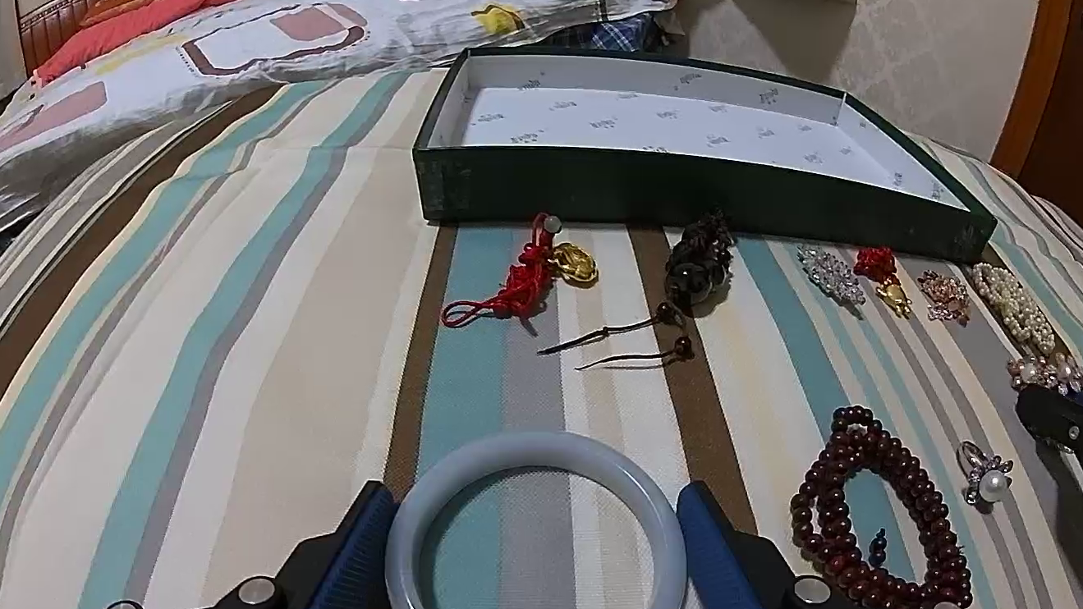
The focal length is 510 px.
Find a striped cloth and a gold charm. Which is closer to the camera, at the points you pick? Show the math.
Striped cloth: pixel (178, 376), depth ≈ 15.0 cm
Gold charm: pixel (575, 264), depth ≈ 18.9 cm
Compare the depths: 15.0 < 18.9
Answer: striped cloth
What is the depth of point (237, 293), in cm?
18.1
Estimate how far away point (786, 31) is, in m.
0.742
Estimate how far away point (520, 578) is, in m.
0.113
